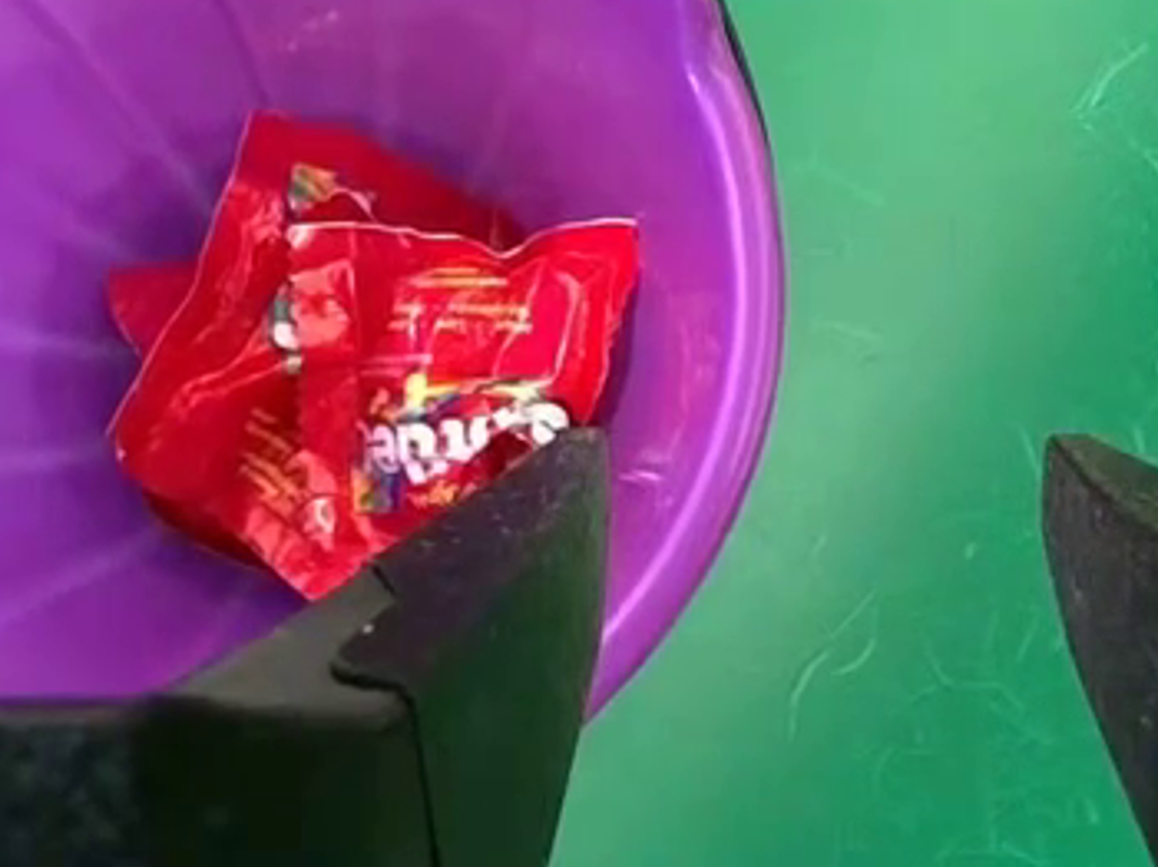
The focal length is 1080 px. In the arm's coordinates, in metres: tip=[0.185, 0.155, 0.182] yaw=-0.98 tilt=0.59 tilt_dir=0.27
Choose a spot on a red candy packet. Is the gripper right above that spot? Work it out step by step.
Red candy packet: at (206, 418)
Spot straight below the gripper: (728, 491)
Offset right in the image ≈ -0.093 m
Offset up in the image ≈ 0.016 m
Image right, in the arm's axes = (cos(yaw), sin(yaw)) = (cos(-0.98), sin(-0.98)) = (0.557, -0.830)
Image up, in the arm's axes = (-sin(yaw), cos(yaw)) = (0.830, 0.557)
Move = offset right × image right + offset up × image up = -0.093 × (0.557, -0.830) + 0.016 × (0.830, 0.557) = (-0.039, 0.086) m
Target = tip + move = (0.185, 0.155) + (-0.039, 0.086) = (0.146, 0.241) m
Distance to move = √((-0.039)² + 0.086²) = 0.094 m
Lined up (within 0.02 m)? 0.094 ≥ 0.02, so no
